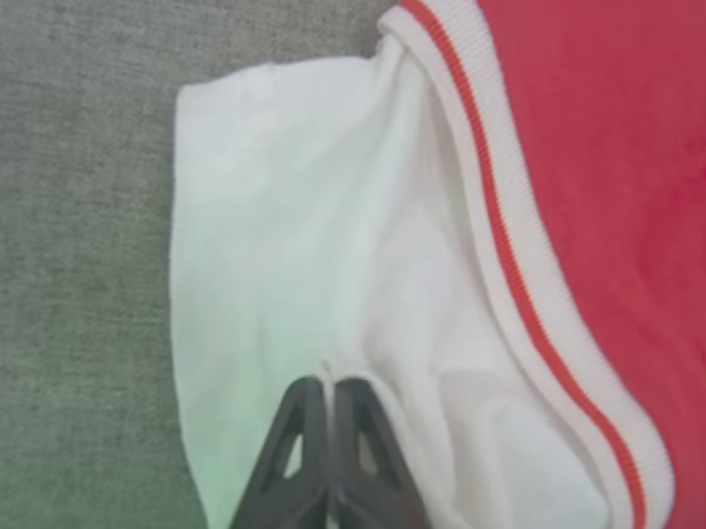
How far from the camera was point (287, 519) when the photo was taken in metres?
0.07

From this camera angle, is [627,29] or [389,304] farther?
[627,29]

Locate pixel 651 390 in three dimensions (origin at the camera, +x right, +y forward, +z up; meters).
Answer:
(0.057, 0.119, -0.024)

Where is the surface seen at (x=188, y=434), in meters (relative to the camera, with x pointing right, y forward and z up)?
(-0.030, 0.110, -0.031)

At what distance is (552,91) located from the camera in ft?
0.42

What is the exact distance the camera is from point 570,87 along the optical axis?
130mm

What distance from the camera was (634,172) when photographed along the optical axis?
0.14m

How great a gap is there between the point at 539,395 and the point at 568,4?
0.08 m

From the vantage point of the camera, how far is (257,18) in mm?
128

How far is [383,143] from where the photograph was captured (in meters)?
0.11

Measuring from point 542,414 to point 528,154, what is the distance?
5.0 centimetres

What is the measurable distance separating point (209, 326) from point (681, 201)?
0.10 meters

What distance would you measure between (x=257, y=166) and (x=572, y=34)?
0.239 feet

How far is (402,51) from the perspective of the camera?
0.12 metres

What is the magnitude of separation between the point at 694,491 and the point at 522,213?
0.06 metres

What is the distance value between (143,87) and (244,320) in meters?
0.05

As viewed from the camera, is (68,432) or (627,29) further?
(627,29)

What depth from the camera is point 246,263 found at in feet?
0.35

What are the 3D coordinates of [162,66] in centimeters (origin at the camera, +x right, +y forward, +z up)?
(-3.7, 12.1, 3.8)

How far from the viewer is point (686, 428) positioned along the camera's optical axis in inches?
4.64
